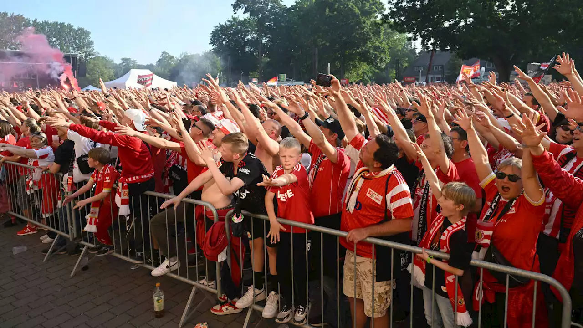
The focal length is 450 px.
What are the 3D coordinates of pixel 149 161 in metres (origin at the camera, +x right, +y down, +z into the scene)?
(-1.96, -0.04, 6.13)

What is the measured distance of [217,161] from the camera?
5.19 meters

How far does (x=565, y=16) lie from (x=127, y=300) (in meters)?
35.4

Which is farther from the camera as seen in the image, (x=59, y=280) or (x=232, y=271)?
(x=59, y=280)

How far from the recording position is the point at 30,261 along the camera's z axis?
675 centimetres

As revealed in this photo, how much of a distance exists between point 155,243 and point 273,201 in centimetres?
228

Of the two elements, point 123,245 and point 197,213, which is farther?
point 123,245

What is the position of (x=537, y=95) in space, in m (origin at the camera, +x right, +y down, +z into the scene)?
(3.45, -0.96, 6.25)

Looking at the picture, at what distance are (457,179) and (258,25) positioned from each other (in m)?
78.3

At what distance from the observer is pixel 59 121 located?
5984 mm

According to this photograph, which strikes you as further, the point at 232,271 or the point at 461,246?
the point at 232,271

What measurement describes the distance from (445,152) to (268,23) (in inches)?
3027

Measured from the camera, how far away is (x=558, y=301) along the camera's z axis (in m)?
3.36

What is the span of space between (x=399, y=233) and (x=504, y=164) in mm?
1011

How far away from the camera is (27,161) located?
8242mm

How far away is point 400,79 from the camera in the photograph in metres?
76.6

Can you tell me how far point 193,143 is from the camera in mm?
5203

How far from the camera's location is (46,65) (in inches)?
1746

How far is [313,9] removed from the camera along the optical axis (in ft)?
226

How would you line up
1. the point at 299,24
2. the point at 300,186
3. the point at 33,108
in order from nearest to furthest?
the point at 300,186 → the point at 33,108 → the point at 299,24

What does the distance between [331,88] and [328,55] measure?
65170mm

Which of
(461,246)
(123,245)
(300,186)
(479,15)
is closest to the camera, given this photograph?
(461,246)

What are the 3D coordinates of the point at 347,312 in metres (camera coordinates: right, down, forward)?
(0.63, 1.66, 4.99)
